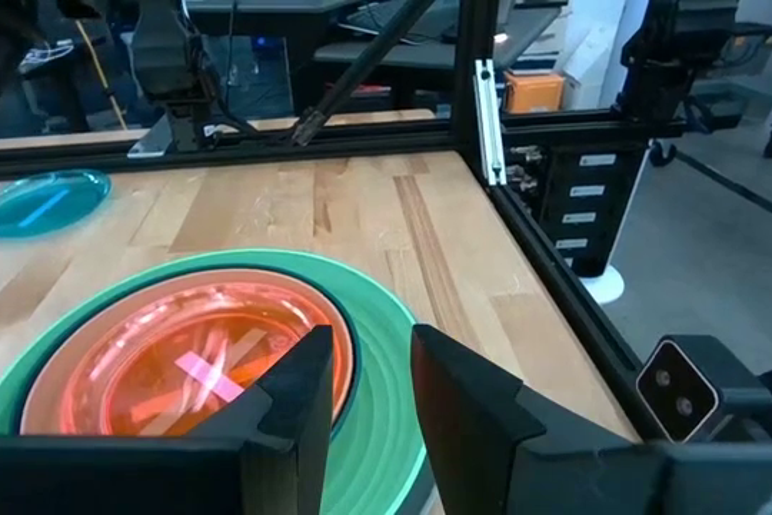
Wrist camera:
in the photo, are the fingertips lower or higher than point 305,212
lower

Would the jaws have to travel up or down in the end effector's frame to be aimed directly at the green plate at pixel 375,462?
down

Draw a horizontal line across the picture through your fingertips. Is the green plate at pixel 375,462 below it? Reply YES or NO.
YES

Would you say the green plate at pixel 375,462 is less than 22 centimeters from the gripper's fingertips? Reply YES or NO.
YES

